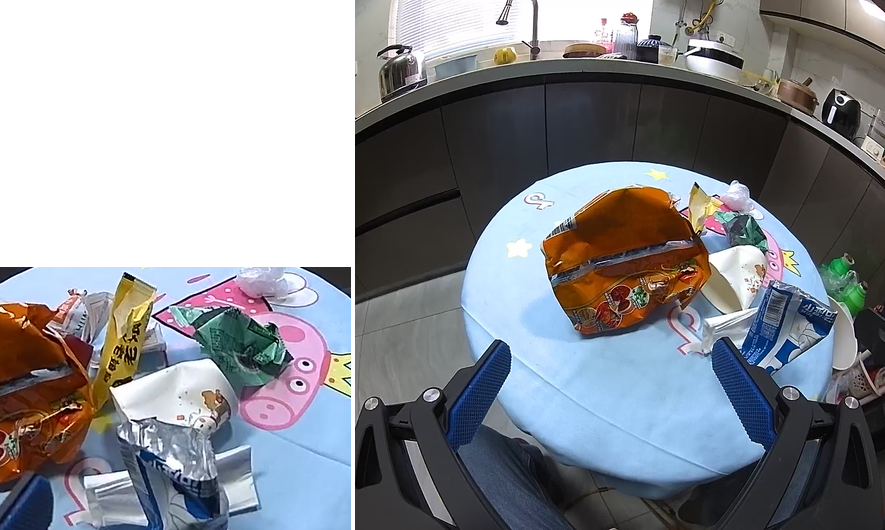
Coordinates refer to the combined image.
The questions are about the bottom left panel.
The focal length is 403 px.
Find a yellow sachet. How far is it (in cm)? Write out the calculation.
Pixel: (124, 332)
Edges: (103, 343), (141, 353)
Span in pixels = √((141 - 103)² + (353 - 343)²) = 39 px
Real span ≈ 3.4 cm
Depth = focal length · real span / span in pixels = 403 · 3.4 / 39 = 35.1 cm
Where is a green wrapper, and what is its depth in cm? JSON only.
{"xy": [242, 342], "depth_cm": 35.9}
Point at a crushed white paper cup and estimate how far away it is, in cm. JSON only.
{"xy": [176, 397], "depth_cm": 29.7}
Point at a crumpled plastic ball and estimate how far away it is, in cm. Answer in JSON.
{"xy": [262, 273], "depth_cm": 44.0}
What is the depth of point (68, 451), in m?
0.265
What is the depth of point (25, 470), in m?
0.275
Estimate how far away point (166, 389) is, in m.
0.300
